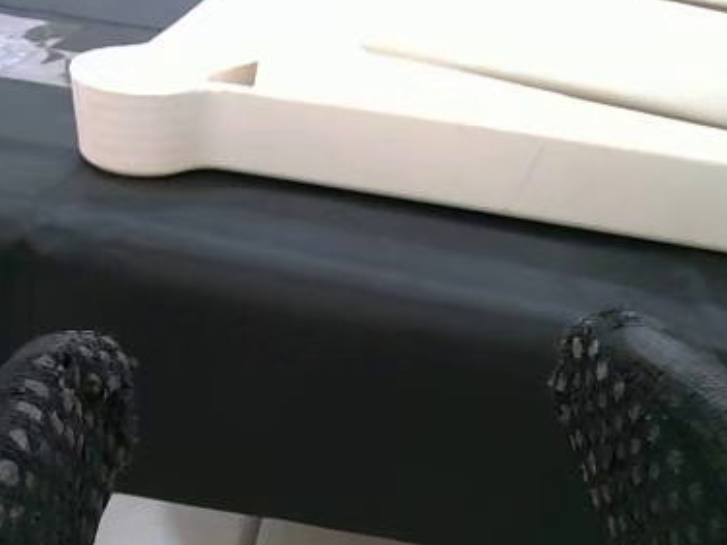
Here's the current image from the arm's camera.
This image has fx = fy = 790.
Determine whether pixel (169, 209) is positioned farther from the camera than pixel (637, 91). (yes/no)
no
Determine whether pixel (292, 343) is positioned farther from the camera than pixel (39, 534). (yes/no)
yes
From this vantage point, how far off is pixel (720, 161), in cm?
Around 27.6 cm.
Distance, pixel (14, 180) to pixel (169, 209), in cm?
Estimated: 5.9 cm.
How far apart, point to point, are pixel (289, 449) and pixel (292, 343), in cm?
approx 3.9 cm
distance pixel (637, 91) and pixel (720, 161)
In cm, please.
Straight line: 4.5 cm.
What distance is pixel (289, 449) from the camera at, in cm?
Roughly 24.9 cm from the viewpoint.
